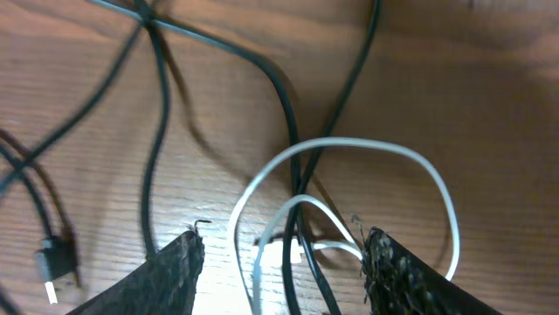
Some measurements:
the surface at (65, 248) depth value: 16.2 cm.
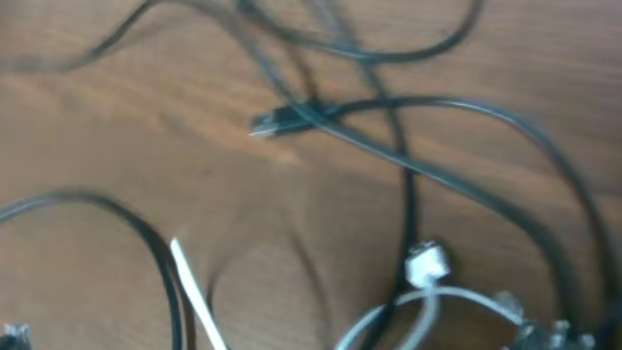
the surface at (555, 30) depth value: 26.3 cm.
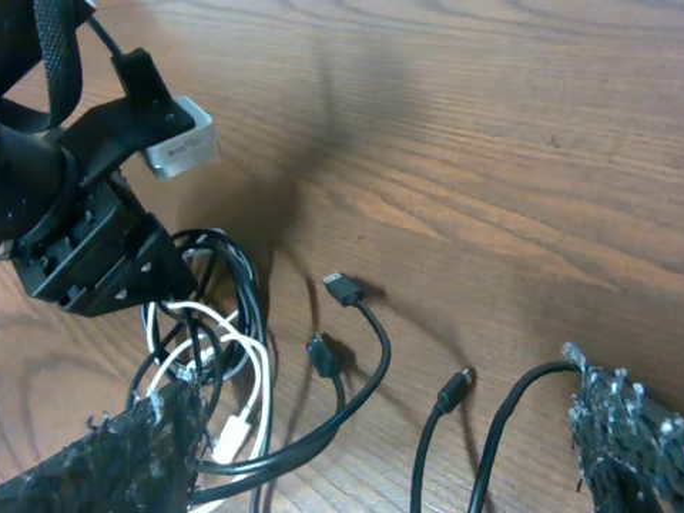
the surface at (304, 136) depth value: 40.0 cm.
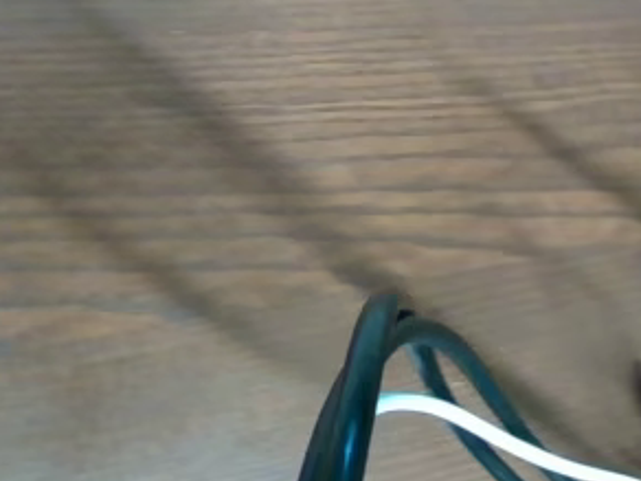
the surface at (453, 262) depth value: 35.5 cm.
